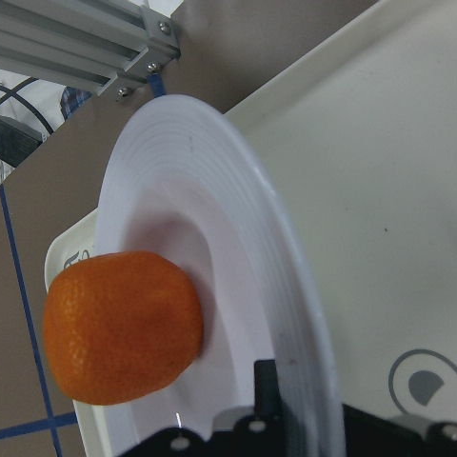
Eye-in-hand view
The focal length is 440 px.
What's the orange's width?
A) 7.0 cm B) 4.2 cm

A

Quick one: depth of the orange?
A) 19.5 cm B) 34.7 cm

A

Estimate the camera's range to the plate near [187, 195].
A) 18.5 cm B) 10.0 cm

A

